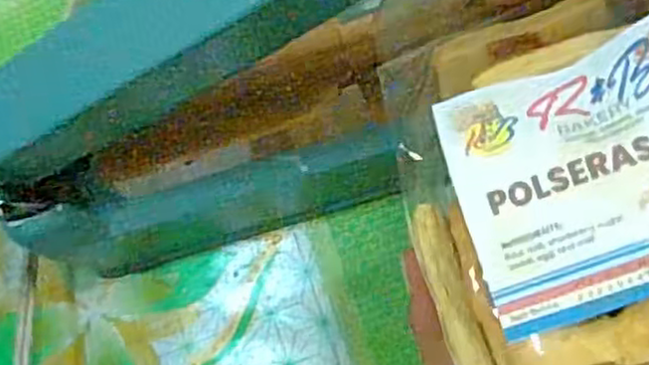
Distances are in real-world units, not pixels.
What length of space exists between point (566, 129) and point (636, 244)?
0.114 ft

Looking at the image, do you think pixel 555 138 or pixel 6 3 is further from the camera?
pixel 6 3

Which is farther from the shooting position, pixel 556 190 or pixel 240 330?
pixel 240 330

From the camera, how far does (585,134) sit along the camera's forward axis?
0.18 metres

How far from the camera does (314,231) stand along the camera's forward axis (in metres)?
0.34

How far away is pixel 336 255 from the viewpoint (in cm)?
33.5

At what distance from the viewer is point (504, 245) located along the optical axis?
178 millimetres

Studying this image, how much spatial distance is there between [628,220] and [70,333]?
0.948 ft

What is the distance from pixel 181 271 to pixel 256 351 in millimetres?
54

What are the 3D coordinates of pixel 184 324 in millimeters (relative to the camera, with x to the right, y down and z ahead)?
(-66, 68, 351)

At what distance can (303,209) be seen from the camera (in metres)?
0.32

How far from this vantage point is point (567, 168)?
175 mm

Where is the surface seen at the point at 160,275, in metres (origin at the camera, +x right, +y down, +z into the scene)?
(-0.078, 0.045, 0.357)

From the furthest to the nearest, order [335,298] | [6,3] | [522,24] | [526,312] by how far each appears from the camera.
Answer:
1. [6,3]
2. [335,298]
3. [522,24]
4. [526,312]

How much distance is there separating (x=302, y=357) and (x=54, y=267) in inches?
5.25

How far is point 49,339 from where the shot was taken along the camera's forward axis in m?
0.37

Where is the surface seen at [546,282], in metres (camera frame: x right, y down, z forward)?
(0.054, 0.025, 0.172)

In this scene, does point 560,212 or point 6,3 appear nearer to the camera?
point 560,212

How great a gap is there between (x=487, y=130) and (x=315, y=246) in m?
0.16

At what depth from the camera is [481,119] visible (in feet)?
0.63

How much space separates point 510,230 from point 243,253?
0.19 meters

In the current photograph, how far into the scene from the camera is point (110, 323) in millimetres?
362

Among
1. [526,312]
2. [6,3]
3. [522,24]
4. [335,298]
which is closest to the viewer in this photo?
[526,312]
